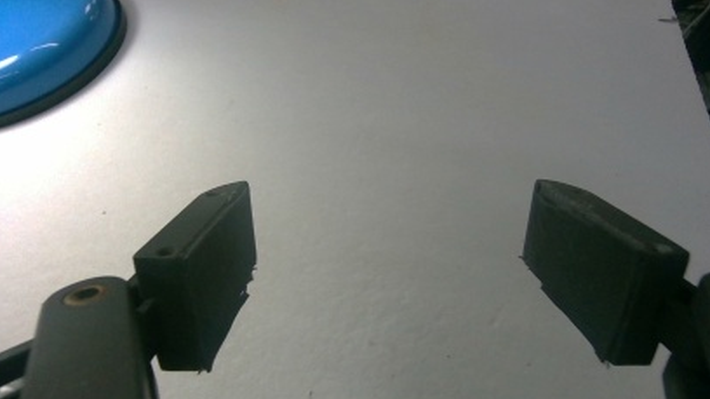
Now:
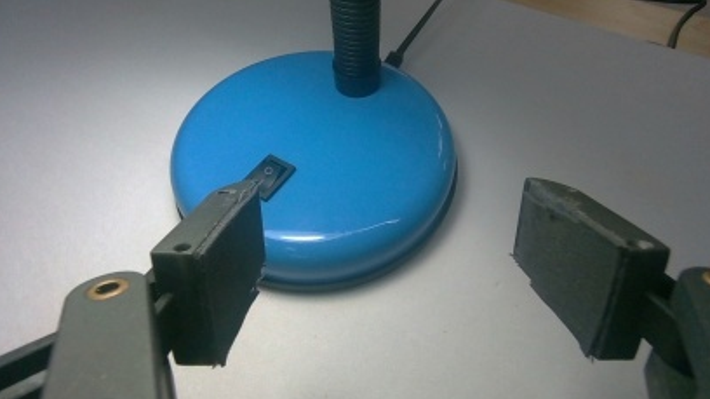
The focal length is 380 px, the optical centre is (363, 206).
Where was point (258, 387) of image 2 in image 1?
out of view
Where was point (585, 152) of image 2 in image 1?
out of view
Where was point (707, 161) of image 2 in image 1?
out of view
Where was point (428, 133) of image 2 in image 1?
out of view
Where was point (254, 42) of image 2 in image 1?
out of view
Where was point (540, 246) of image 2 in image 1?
on the gripper
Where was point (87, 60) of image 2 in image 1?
out of view
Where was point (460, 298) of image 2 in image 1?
[116, 102]
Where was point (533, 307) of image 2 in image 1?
[171, 92]
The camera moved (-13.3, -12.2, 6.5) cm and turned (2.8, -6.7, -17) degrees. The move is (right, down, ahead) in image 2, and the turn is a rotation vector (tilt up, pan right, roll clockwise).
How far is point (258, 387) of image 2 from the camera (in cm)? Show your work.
In image 1: out of view, so can't triangulate
Estimated depth: about 14.3 cm
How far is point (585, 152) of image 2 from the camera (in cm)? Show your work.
In image 1: out of view, so can't triangulate
Estimated depth: about 21.0 cm
